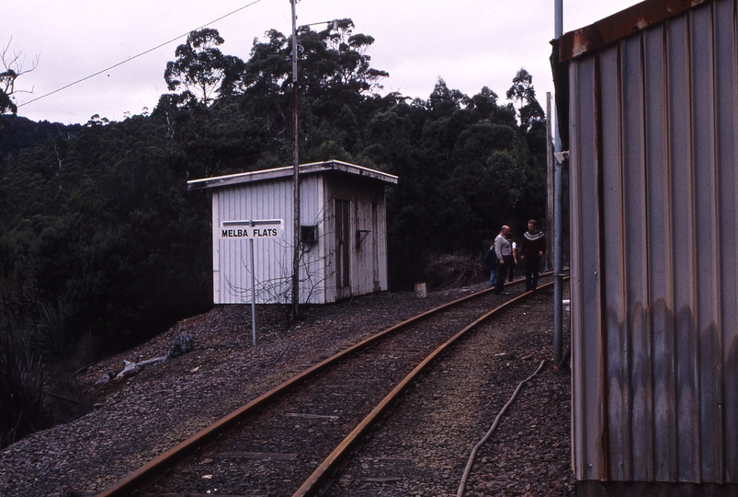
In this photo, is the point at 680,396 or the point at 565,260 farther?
the point at 565,260

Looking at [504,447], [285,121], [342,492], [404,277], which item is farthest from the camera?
[285,121]

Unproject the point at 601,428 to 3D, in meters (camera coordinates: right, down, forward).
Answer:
(1.29, 1.00, 3.98)

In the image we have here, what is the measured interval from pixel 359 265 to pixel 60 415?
899 cm

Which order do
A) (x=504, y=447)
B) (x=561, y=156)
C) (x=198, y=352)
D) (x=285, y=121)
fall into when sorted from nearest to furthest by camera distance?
1. (x=504, y=447)
2. (x=561, y=156)
3. (x=198, y=352)
4. (x=285, y=121)

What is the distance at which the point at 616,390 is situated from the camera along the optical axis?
13.1ft

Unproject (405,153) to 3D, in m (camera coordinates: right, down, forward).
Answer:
(1.91, -4.95, 37.28)

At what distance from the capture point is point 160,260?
25641mm

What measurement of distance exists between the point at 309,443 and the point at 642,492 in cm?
307

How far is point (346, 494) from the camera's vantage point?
5.00 m

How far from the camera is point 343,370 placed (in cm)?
922

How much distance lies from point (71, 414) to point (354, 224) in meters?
8.81

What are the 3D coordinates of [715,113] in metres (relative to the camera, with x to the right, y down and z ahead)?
(1.86, -0.72, 3.85)

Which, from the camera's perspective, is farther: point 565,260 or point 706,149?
point 565,260

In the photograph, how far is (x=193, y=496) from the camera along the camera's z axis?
4953 millimetres

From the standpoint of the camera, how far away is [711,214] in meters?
3.85

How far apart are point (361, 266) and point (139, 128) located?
34337mm

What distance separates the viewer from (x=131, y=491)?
497 cm

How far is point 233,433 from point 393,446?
148cm

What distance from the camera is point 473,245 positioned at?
35.5 m

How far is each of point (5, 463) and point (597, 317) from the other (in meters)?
4.94

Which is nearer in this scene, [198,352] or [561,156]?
[561,156]

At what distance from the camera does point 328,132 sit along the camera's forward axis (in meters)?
40.8
